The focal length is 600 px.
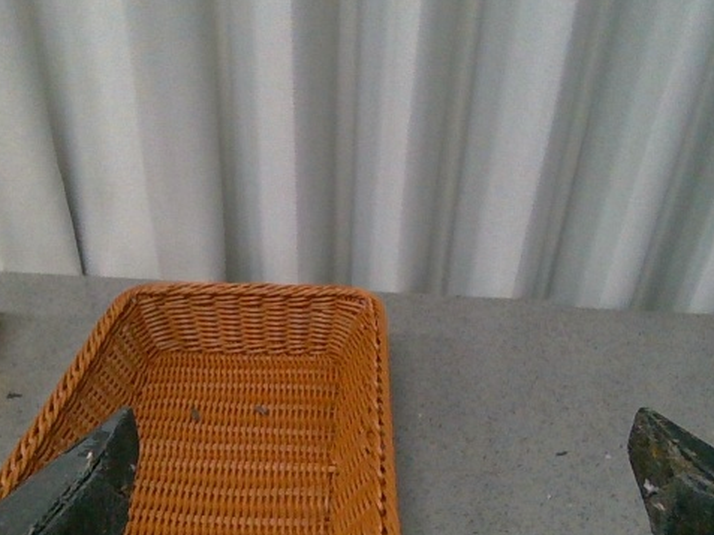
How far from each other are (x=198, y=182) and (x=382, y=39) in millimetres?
242

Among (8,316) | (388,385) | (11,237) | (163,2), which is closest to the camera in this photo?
(388,385)

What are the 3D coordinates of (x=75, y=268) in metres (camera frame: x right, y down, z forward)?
(-0.346, 0.002, 0.713)

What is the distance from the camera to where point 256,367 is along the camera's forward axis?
0.541 metres

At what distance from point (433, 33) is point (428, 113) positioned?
0.250 feet

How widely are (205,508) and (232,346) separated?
18.9 centimetres

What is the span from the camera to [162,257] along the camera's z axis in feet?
2.251

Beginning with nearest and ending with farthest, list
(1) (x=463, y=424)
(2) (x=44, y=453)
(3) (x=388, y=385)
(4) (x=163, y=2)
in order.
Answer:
(2) (x=44, y=453)
(3) (x=388, y=385)
(1) (x=463, y=424)
(4) (x=163, y=2)

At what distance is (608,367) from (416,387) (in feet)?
0.643

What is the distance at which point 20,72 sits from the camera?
1.916 ft

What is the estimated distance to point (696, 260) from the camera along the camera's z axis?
2.228 feet

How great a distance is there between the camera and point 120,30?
21.95 inches

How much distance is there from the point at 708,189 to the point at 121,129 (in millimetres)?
623

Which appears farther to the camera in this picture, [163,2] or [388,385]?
[163,2]

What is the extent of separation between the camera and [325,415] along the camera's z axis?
1.595 feet

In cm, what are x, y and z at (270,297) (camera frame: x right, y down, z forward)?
(-8.2, 2.8, 55.6)

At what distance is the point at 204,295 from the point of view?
554 mm

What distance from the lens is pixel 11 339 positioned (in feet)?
1.929

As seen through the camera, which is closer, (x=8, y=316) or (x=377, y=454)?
(x=377, y=454)

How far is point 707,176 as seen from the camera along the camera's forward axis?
0.652 meters

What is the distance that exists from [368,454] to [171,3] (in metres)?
0.442

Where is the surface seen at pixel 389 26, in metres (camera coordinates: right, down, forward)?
(0.031, -0.231, 0.582)

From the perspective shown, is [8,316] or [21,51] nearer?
[21,51]
